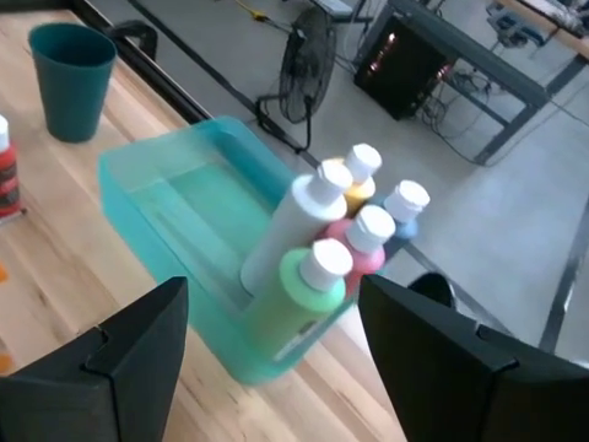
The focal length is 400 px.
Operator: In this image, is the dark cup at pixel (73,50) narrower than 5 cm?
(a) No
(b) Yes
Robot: (a)
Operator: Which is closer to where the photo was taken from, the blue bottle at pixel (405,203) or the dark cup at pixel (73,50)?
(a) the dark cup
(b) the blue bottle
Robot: (b)
